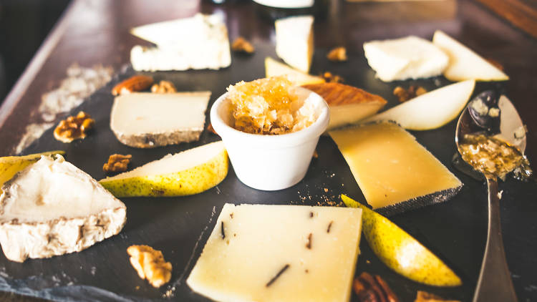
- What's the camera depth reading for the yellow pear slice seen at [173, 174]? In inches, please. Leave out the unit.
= 9.6
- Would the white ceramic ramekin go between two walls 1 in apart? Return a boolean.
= false
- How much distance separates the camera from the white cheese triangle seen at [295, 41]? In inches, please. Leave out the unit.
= 14.2
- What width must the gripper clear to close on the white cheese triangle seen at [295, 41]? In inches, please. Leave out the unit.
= 1.2
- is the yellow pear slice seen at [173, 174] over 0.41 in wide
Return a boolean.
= true
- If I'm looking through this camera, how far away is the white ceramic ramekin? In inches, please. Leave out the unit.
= 9.2
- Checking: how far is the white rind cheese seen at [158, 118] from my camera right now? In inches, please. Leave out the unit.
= 11.7
